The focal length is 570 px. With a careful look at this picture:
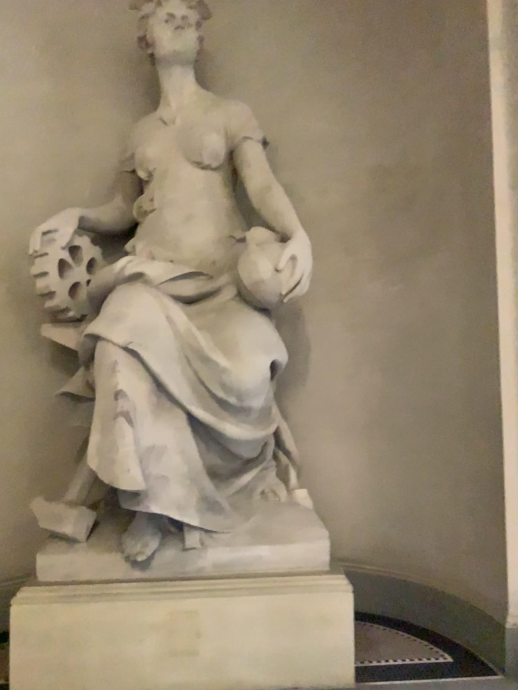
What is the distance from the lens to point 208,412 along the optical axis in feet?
8.69

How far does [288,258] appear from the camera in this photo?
8.81ft

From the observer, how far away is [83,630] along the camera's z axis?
102 inches

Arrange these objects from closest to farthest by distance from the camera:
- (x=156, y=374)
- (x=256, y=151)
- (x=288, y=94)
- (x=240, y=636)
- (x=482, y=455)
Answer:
(x=156, y=374)
(x=240, y=636)
(x=482, y=455)
(x=256, y=151)
(x=288, y=94)

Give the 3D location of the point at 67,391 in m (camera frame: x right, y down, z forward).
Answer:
(-1.00, 0.25, 2.98)

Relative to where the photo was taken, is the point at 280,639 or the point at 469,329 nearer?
the point at 280,639

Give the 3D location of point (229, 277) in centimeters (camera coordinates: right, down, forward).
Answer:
(-15, -33, 289)

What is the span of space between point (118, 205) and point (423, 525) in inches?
106

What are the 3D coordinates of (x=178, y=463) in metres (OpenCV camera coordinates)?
(-0.37, 0.55, 2.61)

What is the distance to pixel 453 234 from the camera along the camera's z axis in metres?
3.20

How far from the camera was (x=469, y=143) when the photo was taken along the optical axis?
10.2 feet

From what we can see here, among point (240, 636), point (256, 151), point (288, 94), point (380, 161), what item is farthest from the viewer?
point (288, 94)

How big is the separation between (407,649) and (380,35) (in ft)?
11.8

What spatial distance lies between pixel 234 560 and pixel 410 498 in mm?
1207

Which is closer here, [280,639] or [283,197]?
[280,639]

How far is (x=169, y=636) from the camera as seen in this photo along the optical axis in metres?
2.63

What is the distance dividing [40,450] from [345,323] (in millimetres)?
2043

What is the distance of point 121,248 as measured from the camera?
3621mm

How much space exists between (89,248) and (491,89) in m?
2.27

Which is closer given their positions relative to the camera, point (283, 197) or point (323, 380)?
point (283, 197)

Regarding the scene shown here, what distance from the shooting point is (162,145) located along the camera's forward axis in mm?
3229

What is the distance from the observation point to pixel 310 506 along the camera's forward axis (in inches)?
128

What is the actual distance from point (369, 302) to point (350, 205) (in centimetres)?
64
